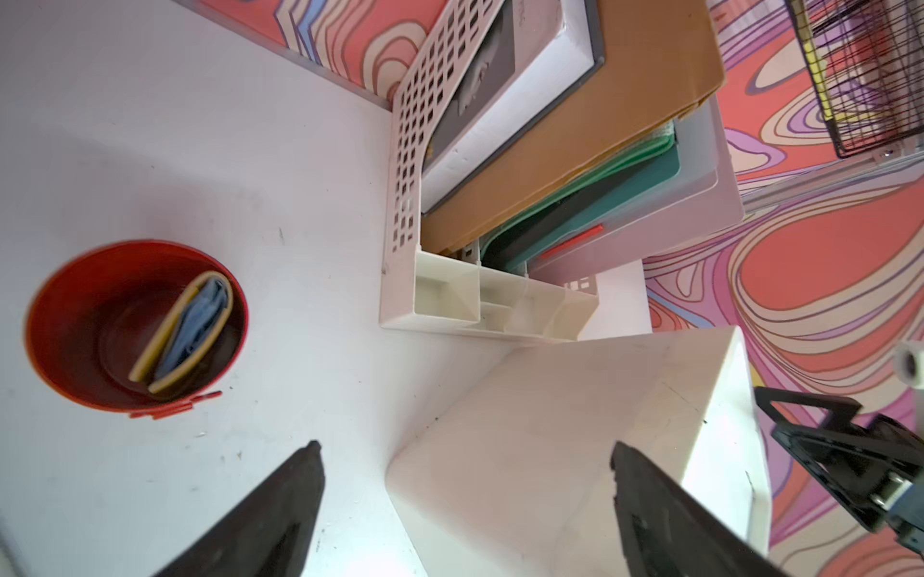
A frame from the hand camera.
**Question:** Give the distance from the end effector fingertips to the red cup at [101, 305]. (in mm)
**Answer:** 285

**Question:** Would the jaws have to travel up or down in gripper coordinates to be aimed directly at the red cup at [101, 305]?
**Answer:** down

